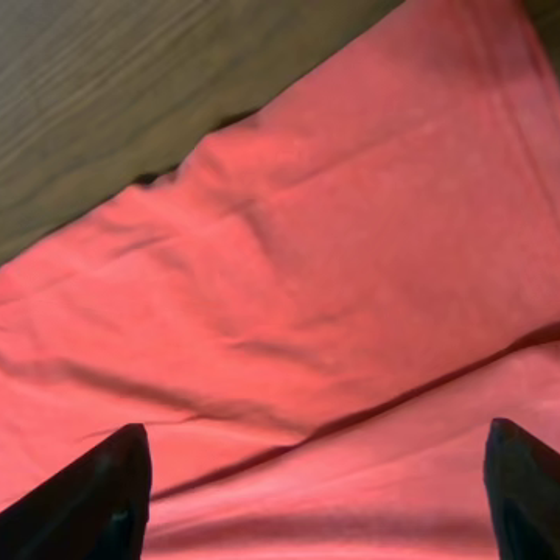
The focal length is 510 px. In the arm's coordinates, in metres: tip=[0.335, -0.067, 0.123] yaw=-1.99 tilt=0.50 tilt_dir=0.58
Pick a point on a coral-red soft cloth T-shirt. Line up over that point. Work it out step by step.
Coral-red soft cloth T-shirt: at (355, 293)
Spot straight below the gripper: (447, 312)
Error right in the image ≈ -0.041 m
Error up in the image ≈ 0.005 m
Image right, in the arm's axes = (cos(yaw), sin(yaw)) = (cos(-1.99), sin(-1.99)) = (-0.407, -0.913)
Image up, in the arm's axes = (-sin(yaw), cos(yaw)) = (0.913, -0.407)
Move = error right * image right + error up * image up = -0.041 * (-0.407, -0.913) + 0.005 * (0.913, -0.407) = (0.021, 0.035) m
Goal = tip + move = (0.335, -0.067) + (0.021, 0.035) = (0.356, -0.032) m
Distance to move = sqrt(0.021^2 + 0.035^2) = 0.041 m
Lined up already (within 0.02 m)? 0.041 >= 0.02, so no
